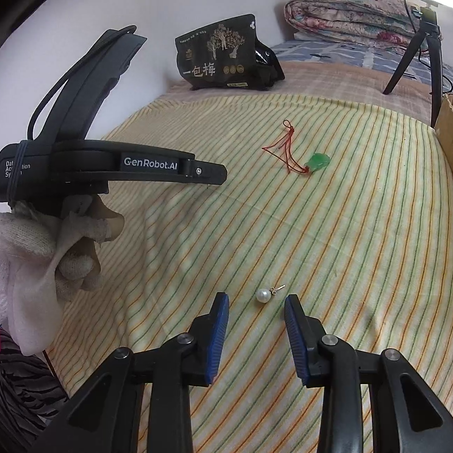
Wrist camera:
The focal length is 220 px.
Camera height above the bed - 0.131 metres
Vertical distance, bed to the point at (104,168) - 0.097 metres
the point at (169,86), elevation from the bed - 0.015 metres
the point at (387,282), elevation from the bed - 0.000 metres
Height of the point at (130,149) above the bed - 0.095 metres
